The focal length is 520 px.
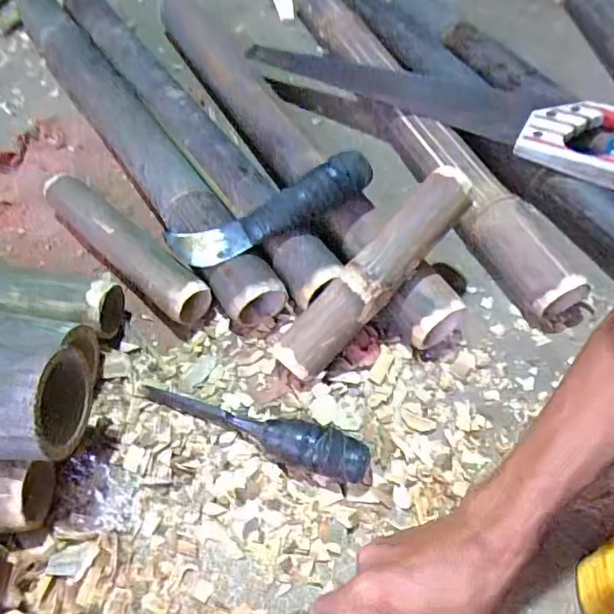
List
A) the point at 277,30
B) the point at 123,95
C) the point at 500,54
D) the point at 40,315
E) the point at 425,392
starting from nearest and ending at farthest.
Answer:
the point at 40,315
the point at 425,392
the point at 123,95
the point at 500,54
the point at 277,30

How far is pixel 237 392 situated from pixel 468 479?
211 mm

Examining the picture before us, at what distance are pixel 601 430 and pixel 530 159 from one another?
1.217 ft

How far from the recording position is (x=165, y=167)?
568mm

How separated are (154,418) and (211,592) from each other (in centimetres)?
14.4

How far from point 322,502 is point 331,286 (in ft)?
0.60

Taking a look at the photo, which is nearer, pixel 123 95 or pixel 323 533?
pixel 323 533

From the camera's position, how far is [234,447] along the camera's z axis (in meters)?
0.44

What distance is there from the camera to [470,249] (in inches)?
22.32

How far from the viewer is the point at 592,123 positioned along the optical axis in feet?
1.91

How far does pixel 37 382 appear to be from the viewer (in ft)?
1.07

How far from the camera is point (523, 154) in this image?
0.58m

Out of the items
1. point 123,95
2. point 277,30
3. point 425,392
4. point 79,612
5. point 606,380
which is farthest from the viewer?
point 277,30

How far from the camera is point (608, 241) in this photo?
21.69 inches

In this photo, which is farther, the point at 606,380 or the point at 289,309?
the point at 289,309

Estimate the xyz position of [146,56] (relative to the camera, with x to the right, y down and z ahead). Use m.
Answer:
(-0.206, -0.322, 0.674)

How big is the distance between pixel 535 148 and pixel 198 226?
1.223ft

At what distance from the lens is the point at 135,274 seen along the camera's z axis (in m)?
0.50

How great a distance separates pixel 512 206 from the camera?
1.768 feet

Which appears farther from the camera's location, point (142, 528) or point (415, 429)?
point (415, 429)

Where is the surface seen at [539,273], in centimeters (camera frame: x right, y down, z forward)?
(22.1, -3.2, 49.8)

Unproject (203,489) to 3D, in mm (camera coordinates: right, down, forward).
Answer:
(-83, 146, 420)

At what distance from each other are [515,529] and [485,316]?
0.27m
